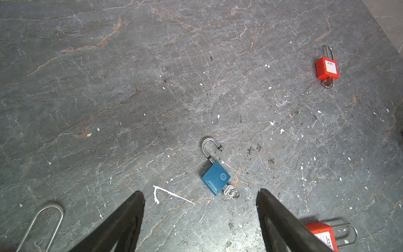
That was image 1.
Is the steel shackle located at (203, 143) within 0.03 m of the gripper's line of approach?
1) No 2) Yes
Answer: 1
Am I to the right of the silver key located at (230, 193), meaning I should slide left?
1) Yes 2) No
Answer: 2
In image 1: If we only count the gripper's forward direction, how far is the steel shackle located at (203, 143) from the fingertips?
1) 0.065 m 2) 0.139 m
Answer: 2
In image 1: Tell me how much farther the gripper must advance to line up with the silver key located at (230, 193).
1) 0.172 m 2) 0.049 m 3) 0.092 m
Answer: 3
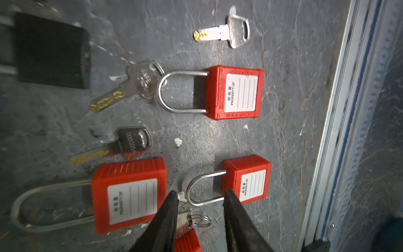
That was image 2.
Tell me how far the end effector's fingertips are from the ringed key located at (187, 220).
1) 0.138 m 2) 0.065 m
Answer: 2
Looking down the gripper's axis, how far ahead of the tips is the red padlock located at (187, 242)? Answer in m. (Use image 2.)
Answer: 0.010 m
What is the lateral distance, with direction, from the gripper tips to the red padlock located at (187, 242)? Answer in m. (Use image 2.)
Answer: Left: 0.012 m
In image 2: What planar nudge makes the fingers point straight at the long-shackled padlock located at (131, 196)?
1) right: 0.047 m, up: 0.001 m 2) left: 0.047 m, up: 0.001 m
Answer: 2
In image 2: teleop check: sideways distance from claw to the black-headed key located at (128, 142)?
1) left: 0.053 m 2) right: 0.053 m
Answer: 1
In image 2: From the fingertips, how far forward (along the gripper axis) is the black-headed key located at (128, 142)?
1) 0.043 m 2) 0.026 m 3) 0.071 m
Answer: 2
